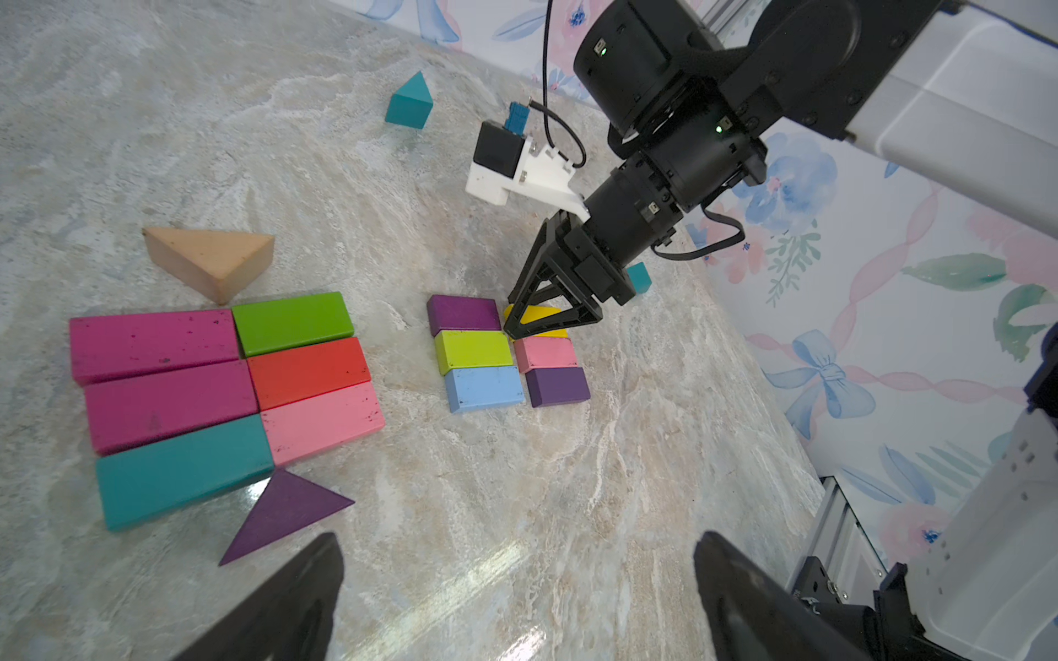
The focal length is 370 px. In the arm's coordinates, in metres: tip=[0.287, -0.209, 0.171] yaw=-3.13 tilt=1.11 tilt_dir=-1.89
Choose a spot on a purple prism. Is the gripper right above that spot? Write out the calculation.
Purple prism: pixel (280, 513)
Spot straight below the gripper: (368, 563)
Error right in the picture ≈ -0.052 m
Error up in the picture ≈ 0.018 m
Picture right, in the arm's axes = (cos(yaw), sin(yaw)) = (cos(-3.13), sin(-3.13)) = (-1.000, -0.012)
Picture up, in the arm's axes = (-sin(yaw), cos(yaw)) = (0.012, -1.000)
Move = error right * picture right + error up * picture up = -0.052 * (-1.000, -0.012) + 0.018 * (0.012, -1.000) = (0.052, -0.017) m
Goal = tip + move = (0.287, -0.209) + (0.052, -0.017) = (0.339, -0.226) m
Length of the move = sqrt(0.052^2 + (-0.017)^2) = 0.055 m
Lined up (within 0.02 m)? 0.055 >= 0.02, so no
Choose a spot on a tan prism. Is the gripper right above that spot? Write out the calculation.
Tan prism: pixel (211, 258)
Spot straight below the gripper: (368, 563)
Error right in the picture ≈ -0.117 m
Error up in the picture ≈ 0.131 m
Picture right, in the arm's axes = (cos(yaw), sin(yaw)) = (cos(-3.13), sin(-3.13)) = (-1.000, -0.012)
Picture up, in the arm's axes = (-sin(yaw), cos(yaw)) = (0.012, -1.000)
Move = error right * picture right + error up * picture up = -0.117 * (-1.000, -0.012) + 0.131 * (0.012, -1.000) = (0.119, -0.130) m
Goal = tip + move = (0.287, -0.209) + (0.119, -0.130) = (0.406, -0.339) m
Length of the move = sqrt(0.119^2 + (-0.130)^2) = 0.176 m
Lined up (within 0.02 m)? 0.176 >= 0.02, so no
